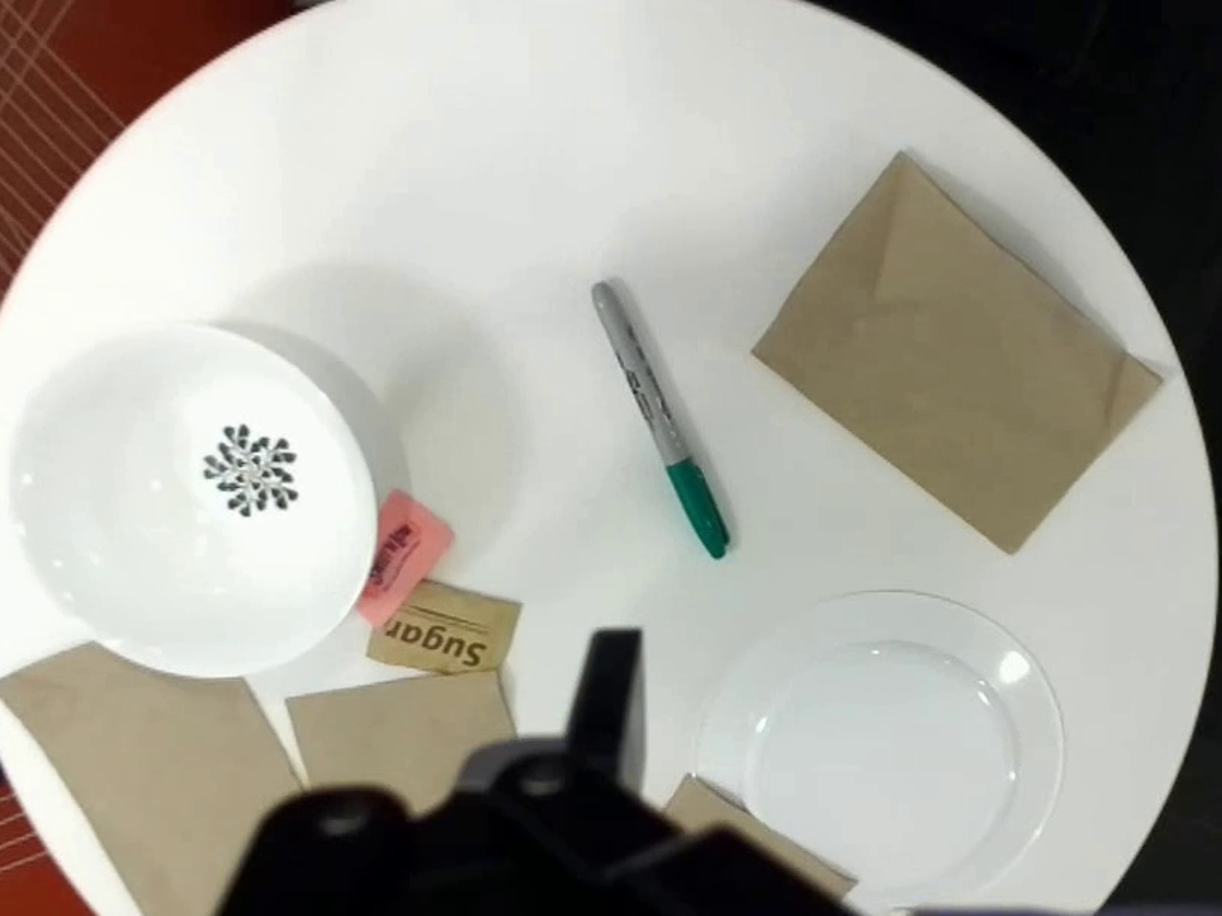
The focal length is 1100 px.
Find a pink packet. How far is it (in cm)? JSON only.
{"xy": [407, 556], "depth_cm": 52.0}
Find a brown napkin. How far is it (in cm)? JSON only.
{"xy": [954, 354], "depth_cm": 50.2}
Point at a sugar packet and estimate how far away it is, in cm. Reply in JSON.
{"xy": [448, 630], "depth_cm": 53.0}
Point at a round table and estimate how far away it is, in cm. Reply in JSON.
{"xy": [481, 166], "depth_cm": 47.5}
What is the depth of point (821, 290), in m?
0.491
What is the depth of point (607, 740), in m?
0.126
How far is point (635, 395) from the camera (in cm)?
50.2
